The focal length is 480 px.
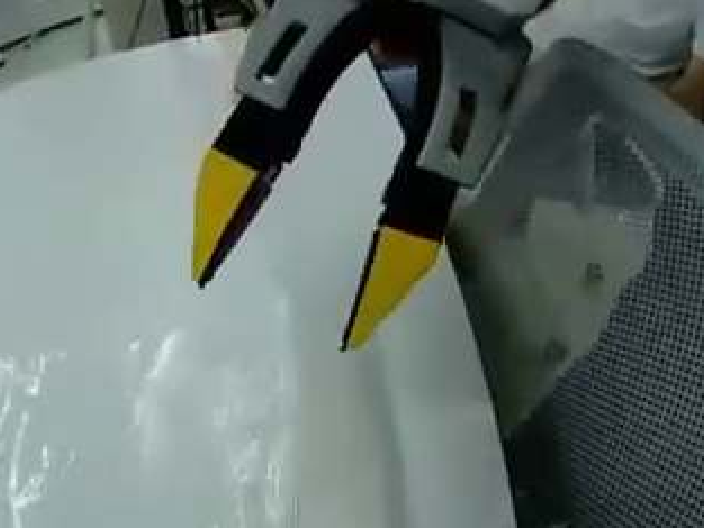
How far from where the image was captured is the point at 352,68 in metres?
0.556

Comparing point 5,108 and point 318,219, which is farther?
point 5,108

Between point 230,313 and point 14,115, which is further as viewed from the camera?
point 14,115

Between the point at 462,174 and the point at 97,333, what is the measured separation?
25.1 cm

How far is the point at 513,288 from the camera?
0.292 meters

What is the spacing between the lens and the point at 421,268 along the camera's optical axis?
0.168m

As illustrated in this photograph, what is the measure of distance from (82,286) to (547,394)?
0.325 meters

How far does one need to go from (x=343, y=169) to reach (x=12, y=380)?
30.6 cm

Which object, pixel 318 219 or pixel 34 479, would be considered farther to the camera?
pixel 318 219

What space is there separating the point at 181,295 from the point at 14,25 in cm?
500.5

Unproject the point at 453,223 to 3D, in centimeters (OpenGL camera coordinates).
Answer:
(7.7, 3.2, -35.5)

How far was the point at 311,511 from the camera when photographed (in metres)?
0.211

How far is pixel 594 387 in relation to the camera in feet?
0.733

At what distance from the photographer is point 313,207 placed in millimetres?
366

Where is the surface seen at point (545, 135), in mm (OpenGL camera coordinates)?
(124, 85, -280)

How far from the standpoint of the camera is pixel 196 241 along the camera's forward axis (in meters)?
0.170

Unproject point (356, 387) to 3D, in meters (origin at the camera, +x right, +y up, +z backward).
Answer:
(0.003, -0.068, -0.260)

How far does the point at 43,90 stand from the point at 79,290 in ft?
1.689

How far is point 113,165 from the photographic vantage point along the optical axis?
426 mm

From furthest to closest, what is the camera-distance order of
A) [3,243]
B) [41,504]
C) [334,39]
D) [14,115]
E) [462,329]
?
[14,115]
[3,243]
[462,329]
[41,504]
[334,39]

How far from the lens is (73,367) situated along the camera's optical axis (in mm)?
265

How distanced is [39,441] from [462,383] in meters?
0.257

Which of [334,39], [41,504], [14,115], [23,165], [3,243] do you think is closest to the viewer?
[334,39]
